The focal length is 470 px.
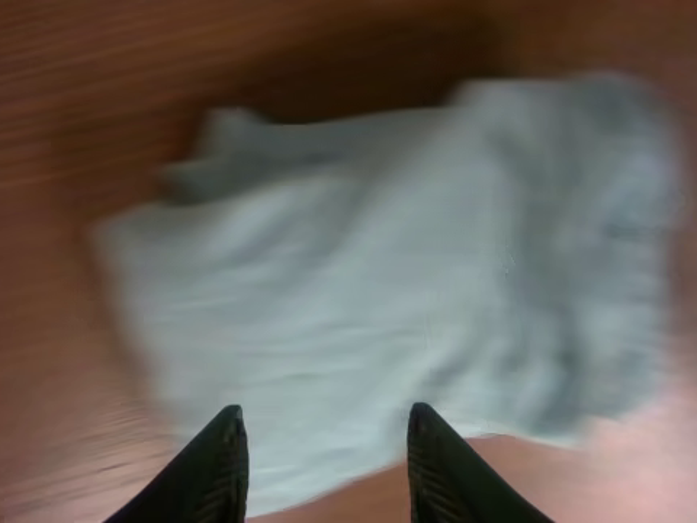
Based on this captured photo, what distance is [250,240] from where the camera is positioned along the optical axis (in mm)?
214

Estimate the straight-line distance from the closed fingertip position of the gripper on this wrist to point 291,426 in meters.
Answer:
0.154

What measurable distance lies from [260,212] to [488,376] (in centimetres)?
13.7

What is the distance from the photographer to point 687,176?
216 millimetres

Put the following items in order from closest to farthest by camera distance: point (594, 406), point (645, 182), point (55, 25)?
point (55, 25), point (645, 182), point (594, 406)

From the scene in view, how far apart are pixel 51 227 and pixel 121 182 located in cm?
4.0

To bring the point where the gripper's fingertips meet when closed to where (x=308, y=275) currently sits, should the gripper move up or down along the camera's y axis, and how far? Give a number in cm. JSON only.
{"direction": "up", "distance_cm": 2.8}

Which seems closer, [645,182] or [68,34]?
[68,34]

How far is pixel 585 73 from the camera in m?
0.203

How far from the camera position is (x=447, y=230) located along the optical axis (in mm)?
218

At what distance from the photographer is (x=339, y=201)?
212 millimetres

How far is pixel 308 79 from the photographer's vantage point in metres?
0.199

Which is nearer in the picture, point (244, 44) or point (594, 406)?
point (244, 44)

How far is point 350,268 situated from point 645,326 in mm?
147

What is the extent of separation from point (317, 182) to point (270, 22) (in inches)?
2.68

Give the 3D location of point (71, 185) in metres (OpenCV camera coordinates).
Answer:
(-0.124, -0.034, 0.205)

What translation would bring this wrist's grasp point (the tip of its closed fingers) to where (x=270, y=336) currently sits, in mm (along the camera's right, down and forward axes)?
(-33, 2, 131)

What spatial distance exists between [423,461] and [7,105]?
0.221 metres

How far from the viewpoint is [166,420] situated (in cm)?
23.5

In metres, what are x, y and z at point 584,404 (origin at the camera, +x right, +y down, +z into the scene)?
(0.120, 0.073, 0.242)

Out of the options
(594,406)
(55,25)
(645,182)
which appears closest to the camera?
(55,25)

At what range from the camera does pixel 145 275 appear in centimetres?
21.7

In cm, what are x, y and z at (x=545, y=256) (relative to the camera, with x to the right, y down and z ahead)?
(9.1, -0.2, 22.2)

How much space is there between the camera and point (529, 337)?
0.232 metres

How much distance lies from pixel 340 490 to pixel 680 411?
7.09 inches

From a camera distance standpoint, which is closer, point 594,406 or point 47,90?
point 47,90

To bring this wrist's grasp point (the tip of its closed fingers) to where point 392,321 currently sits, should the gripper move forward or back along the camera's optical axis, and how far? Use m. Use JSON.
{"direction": "forward", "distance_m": 0.132}
